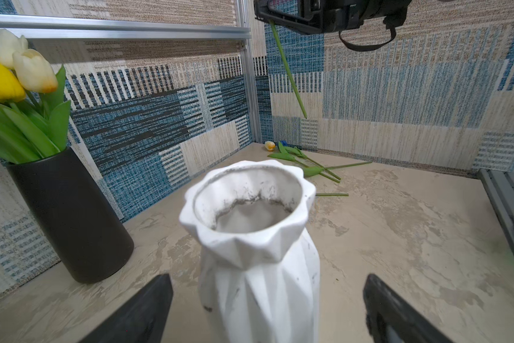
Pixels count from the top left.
<question>To list the white tulip near 35,73 ahead of the white faceted vase near 244,215 when naming things across the image from one edge to the other, which edge, right or left, do you begin at?</question>
<answer>left</answer>
<question>From the point of view of a person staring straight into this camera, is the black vase near 88,236 toward their left or right?</question>
<answer>right</answer>
<question>If the white tulip near 35,73 were knocked directly away from the white faceted vase near 244,215, would it slide toward the left or right edge of the picture?</question>
<answer>left</answer>
<question>Compared with the white faceted vase near 244,215, does the white tulip near 35,73 have more room between it and the photo's top edge?</question>
<answer>no</answer>
<question>Would a stick that only spans the distance from the camera to the white tulip near 35,73 be long enough to touch the white faceted vase near 244,215 from the camera?</question>
<answer>yes</answer>
<question>Which would a tape measure from the camera show a bigger reading for, the black vase near 88,236 or the white faceted vase near 244,215?</question>
<answer>the black vase</answer>
